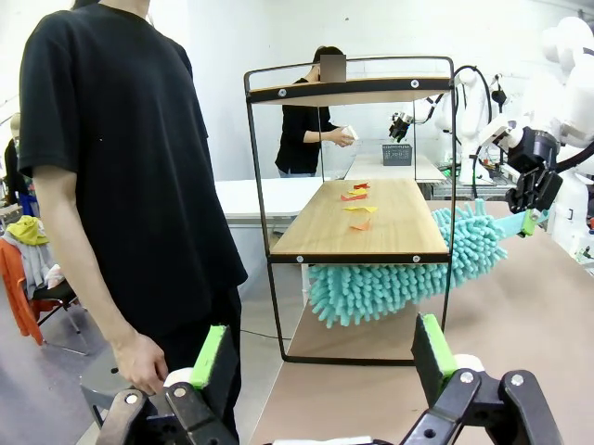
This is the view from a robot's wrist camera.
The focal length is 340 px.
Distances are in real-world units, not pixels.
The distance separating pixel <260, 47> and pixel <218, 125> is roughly 1264 millimetres.
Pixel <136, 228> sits 471 millimetres from the camera.
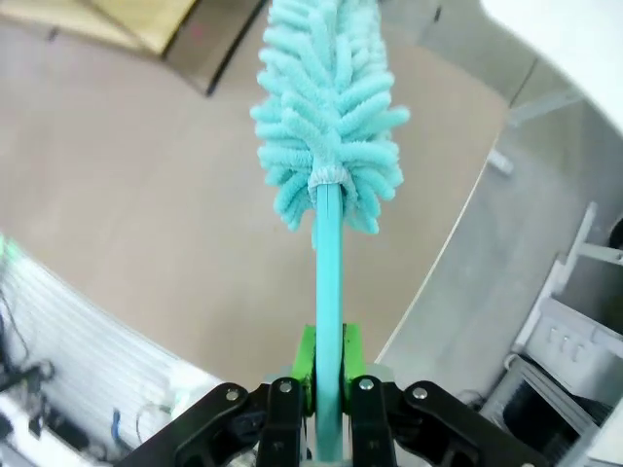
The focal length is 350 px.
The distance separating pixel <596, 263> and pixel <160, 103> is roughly 1811 millimetres.
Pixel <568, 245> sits 1304 millimetres from the camera.
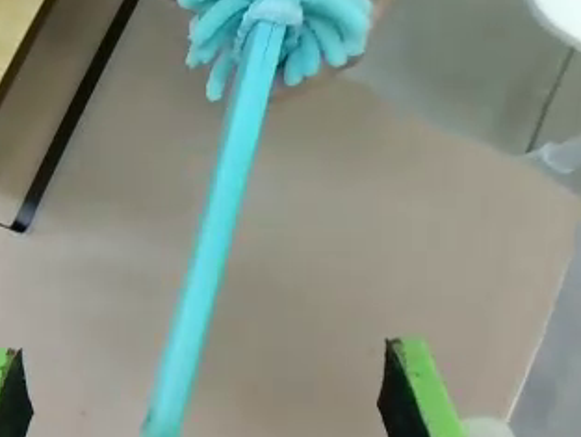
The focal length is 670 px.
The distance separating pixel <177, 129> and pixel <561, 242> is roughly 318 millimetres.
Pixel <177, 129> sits 478 millimetres from the camera.
